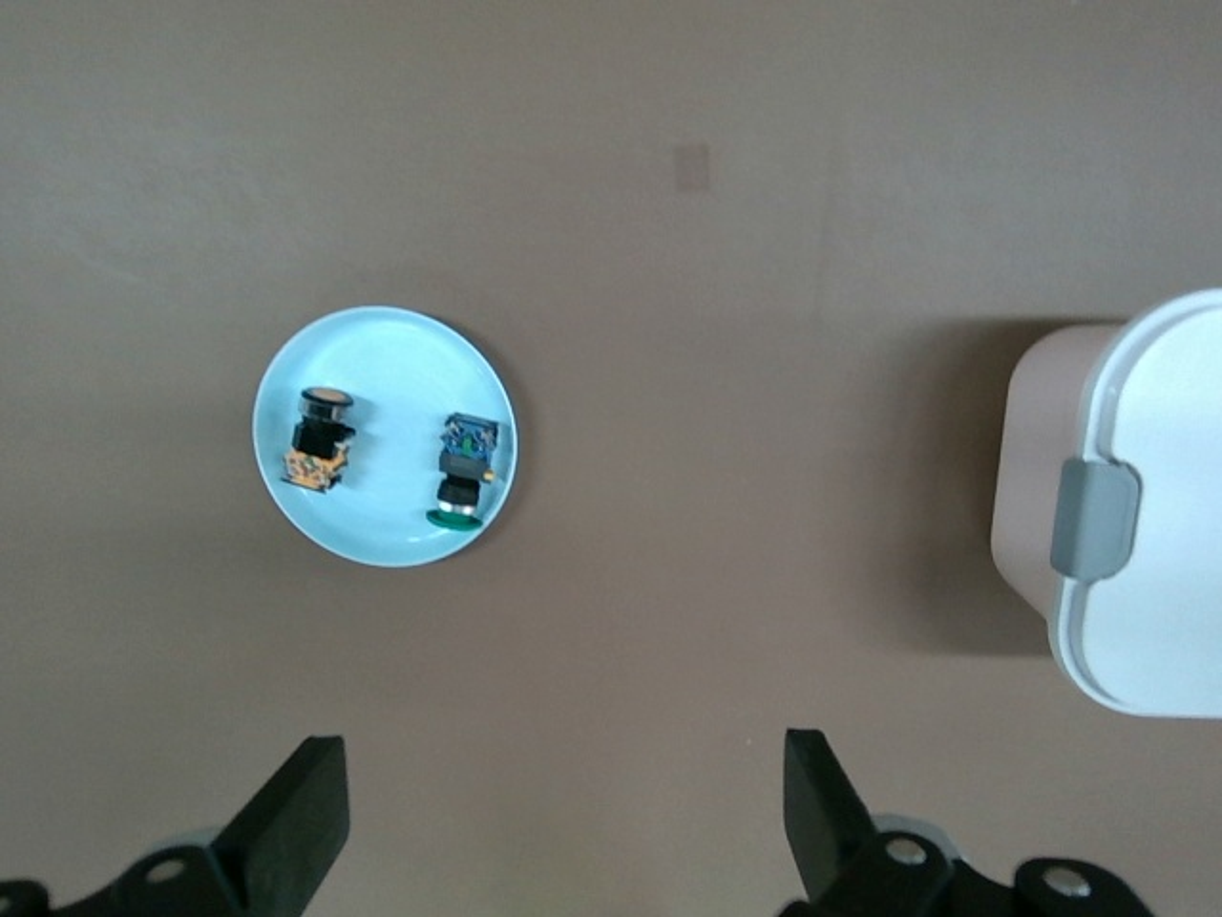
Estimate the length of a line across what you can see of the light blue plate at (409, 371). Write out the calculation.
True span ≈ 18.4 cm
Opposite edges: (296, 525), (473, 348)
Span in pixels = √((473 − 296)² + (525 − 348)²) = 250 px
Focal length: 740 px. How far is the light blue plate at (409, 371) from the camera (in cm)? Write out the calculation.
Distance = focal length × true span ÷ span in pixels = 740 × 18.4 ÷ 250 = 54.5 cm
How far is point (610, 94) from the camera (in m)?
0.49
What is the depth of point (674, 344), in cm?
52.1
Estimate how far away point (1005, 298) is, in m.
0.51
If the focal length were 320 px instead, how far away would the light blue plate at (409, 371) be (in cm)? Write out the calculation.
Distance = focal length × true span ÷ span in pixels = 320 × 18.4 ÷ 250 = 23.6 cm
